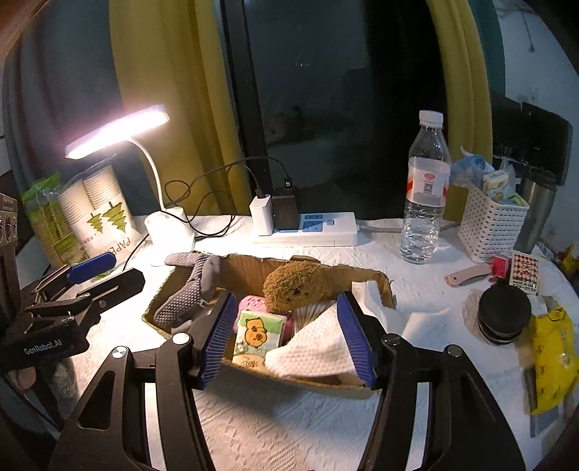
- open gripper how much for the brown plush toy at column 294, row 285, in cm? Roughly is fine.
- roughly 5 centimetres
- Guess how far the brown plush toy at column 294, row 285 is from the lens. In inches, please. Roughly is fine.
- Approximately 9 inches.
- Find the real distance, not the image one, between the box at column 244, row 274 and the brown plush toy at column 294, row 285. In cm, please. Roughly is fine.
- My estimate is 9 centimetres.
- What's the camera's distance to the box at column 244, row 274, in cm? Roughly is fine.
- Close to 29 centimetres.
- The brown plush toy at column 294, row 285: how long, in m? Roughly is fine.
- I'd guess 0.07 metres.
